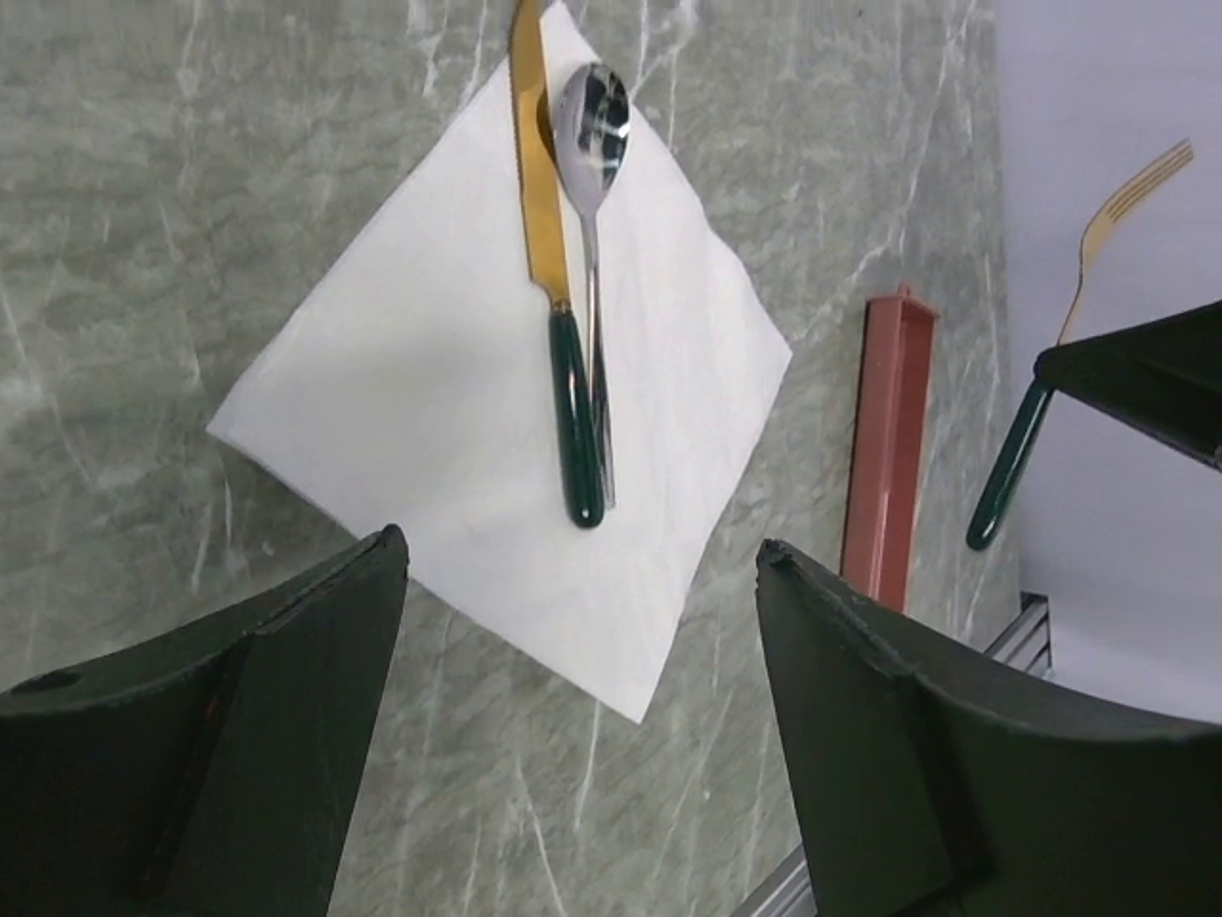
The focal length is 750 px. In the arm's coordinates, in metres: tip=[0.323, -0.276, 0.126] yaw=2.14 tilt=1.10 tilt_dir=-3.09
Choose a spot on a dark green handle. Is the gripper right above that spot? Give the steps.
Dark green handle: at (575, 425)
Going straight down, the gripper lands at: (336, 520)
Offset right in the picture ≈ 0.088 m
Offset up in the picture ≈ 0.033 m
Picture right, in the arm's axes = (cos(yaw), sin(yaw)) = (cos(2.14), sin(2.14)) = (-0.539, 0.842)
Picture up, in the arm's axes = (-sin(yaw), cos(yaw)) = (-0.842, -0.539)
Move = offset right × picture right + offset up × picture up = 0.088 × (-0.539, 0.842) + 0.033 × (-0.842, -0.539) = (-0.075, 0.056) m
Goal = tip + move = (0.323, -0.276) + (-0.075, 0.056) = (0.248, -0.220) m
Length of the move = √((-0.075)² + 0.056²) = 0.094 m
Lined up (within 0.02 m)? 0.094 ≥ 0.02, so no
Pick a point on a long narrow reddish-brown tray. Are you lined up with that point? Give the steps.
Long narrow reddish-brown tray: at (898, 362)
Going straight down, the gripper lands at: (336, 520)
Offset right in the picture ≈ 0.336 m
Offset up in the picture ≈ 0.083 m
Picture right, in the arm's axes = (cos(yaw), sin(yaw)) = (cos(2.14), sin(2.14)) = (-0.539, 0.842)
Picture up, in the arm's axes = (-sin(yaw), cos(yaw)) = (-0.842, -0.539)
Move = offset right × picture right + offset up × picture up = 0.336 × (-0.539, 0.842) + 0.083 × (-0.842, -0.539) = (-0.251, 0.238) m
Goal = tip + move = (0.323, -0.276) + (-0.251, 0.238) = (0.072, -0.038) m
Length of the move = √((-0.251)² + 0.238²) = 0.346 m
Lined up (within 0.02 m)? 0.346 ≥ 0.02, so no
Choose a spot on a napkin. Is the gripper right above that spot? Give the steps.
Napkin: at (396, 402)
Going straight down, the gripper lands at: (336, 520)
Offset right in the picture ≈ 0.018 m
Offset up in the picture ≈ 0.037 m
Picture right, in the arm's axes = (cos(yaw), sin(yaw)) = (cos(2.14), sin(2.14)) = (-0.539, 0.842)
Picture up, in the arm's axes = (-sin(yaw), cos(yaw)) = (-0.842, -0.539)
Move = offset right × picture right + offset up × picture up = 0.018 × (-0.539, 0.842) + 0.037 × (-0.842, -0.539) = (-0.041, -0.005) m
Goal = tip + move = (0.323, -0.276) + (-0.041, -0.005) = (0.282, -0.281) m
Length of the move = √((-0.041)² + (-0.005)²) = 0.041 m
Lined up (within 0.02 m)? 0.041 ≥ 0.02, so no
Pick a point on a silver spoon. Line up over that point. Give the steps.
Silver spoon: at (592, 109)
Going straight down, the gripper lands at: (336, 520)
Offset right in the picture ≈ 0.082 m
Offset up in the picture ≈ 0.147 m
Picture right, in the arm's axes = (cos(yaw), sin(yaw)) = (cos(2.14), sin(2.14)) = (-0.539, 0.842)
Picture up, in the arm's axes = (-sin(yaw), cos(yaw)) = (-0.842, -0.539)
Move = offset right × picture right + offset up × picture up = 0.082 × (-0.539, 0.842) + 0.147 × (-0.842, -0.539) = (-0.168, -0.010) m
Goal = tip + move = (0.323, -0.276) + (-0.168, -0.010) = (0.155, -0.286) m
Length of the move = √((-0.168)² + (-0.010)²) = 0.168 m
Already lined up (within 0.02 m)? 0.168 ≥ 0.02, so no
